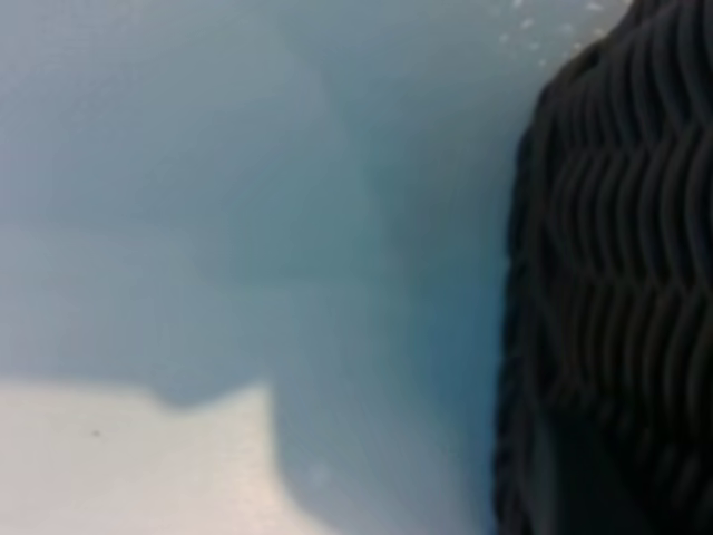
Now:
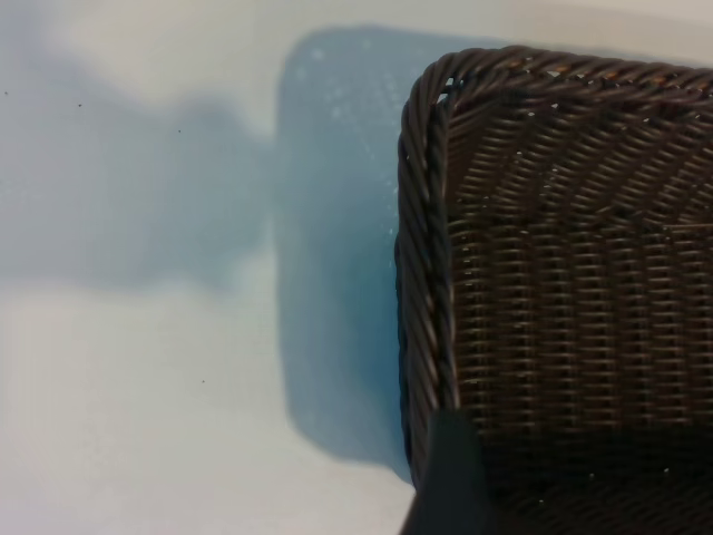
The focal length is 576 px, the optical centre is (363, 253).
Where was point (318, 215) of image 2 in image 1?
[397, 72]
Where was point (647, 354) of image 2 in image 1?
out of view
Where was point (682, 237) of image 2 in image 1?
out of view
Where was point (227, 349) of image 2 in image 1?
[181, 377]
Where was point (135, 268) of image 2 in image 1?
out of view
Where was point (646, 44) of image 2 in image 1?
out of view
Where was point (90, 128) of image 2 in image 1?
out of view
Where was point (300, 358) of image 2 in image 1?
[338, 389]
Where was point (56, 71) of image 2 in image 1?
out of view
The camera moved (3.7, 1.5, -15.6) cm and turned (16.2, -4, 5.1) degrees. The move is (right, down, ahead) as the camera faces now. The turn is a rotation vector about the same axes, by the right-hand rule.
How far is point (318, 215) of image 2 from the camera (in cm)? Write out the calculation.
Same point in image 1: (397, 72)
Lens distortion: small
Corrected for the turn = (397, 72) rotated by (-16.2, 4, -5.1) degrees = (427, 236)
Shift in x = 427 - 318 = 109 px
Pixels from centre = 427 - 363 = 64 px
Depth = (focal length · move right - pixels from centre · move ahead) / shift = (576 · 3.7 - 64 · (-15.6)) / 109 = (2131.2 - (-998.4)) / 109 = 3129.6 / 109 = 28.7 cm
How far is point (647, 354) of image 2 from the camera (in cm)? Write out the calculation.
Same point in image 1: out of view, so can't triangulate
Depth by eye ≈ 30.4 cm
